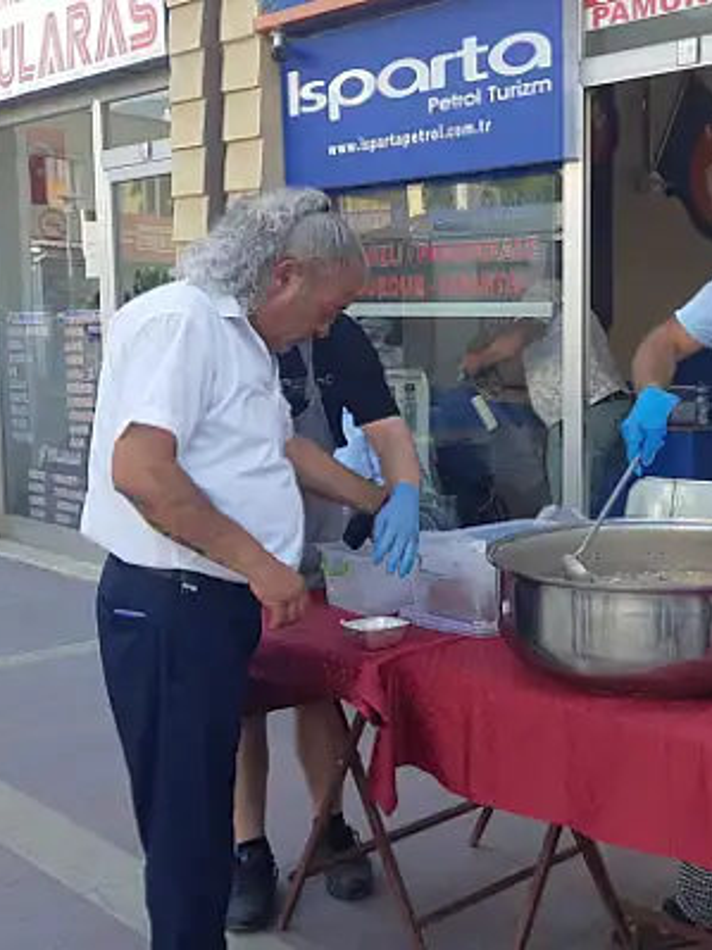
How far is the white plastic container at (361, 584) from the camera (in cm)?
296.5
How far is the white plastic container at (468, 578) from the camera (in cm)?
275.6
